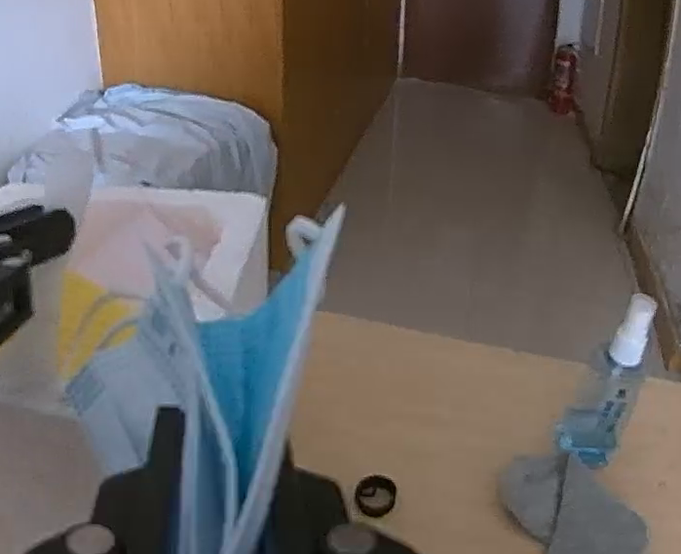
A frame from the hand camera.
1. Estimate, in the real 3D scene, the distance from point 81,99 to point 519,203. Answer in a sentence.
Going straight from point 81,99 to point 519,203 covers 176 centimetres.
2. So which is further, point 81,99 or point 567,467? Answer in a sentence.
Of point 81,99 and point 567,467, the more remote from the camera is point 81,99.
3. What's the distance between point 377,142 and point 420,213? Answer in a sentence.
The Euclidean distance from point 377,142 to point 420,213 measures 72 centimetres.
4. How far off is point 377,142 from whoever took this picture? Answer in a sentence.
Point 377,142 sits 287 centimetres from the camera.
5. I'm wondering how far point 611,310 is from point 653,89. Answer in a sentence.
The distance separating point 653,89 and point 611,310 is roughly 130 centimetres.
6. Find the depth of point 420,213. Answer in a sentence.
The camera is separated from point 420,213 by 229 centimetres.
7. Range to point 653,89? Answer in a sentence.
The camera's distance to point 653,89 comes out to 246 centimetres.
